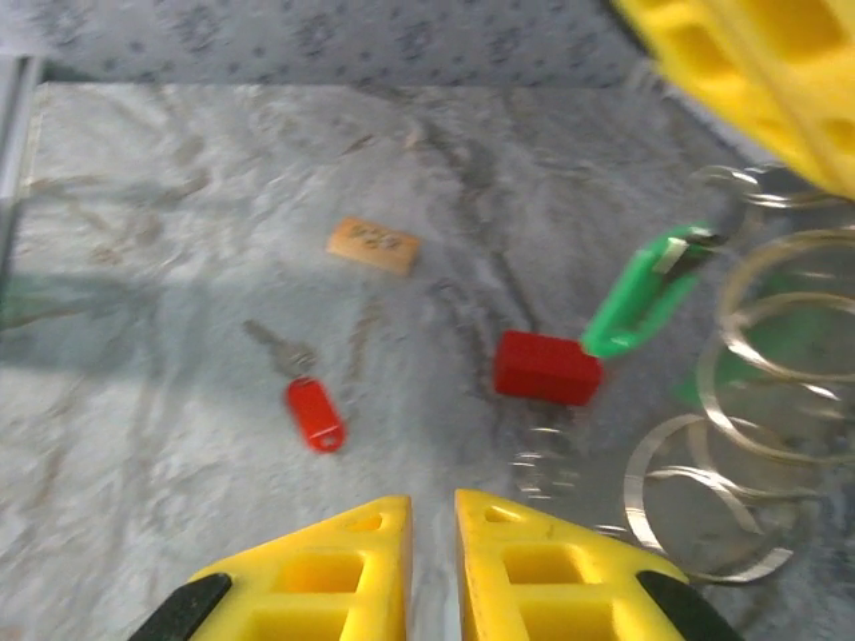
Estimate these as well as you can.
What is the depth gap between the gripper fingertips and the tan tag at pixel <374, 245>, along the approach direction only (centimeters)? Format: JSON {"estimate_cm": 29.6}
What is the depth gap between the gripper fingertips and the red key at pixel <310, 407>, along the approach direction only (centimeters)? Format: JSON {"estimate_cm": 17.4}
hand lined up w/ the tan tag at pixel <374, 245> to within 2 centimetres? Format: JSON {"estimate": false}
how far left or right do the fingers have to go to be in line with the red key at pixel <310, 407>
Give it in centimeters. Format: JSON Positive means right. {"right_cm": -6.7}
